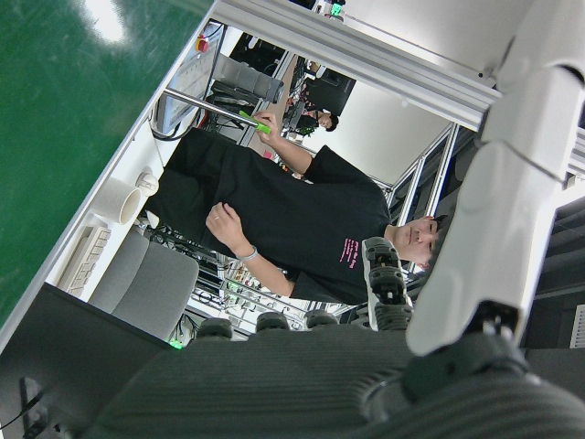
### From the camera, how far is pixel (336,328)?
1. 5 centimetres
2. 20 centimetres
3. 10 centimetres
3

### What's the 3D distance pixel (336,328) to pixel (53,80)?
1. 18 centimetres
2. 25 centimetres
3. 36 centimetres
1

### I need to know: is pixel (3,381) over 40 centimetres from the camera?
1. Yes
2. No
1

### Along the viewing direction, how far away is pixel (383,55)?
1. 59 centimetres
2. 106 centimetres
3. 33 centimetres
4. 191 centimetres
1

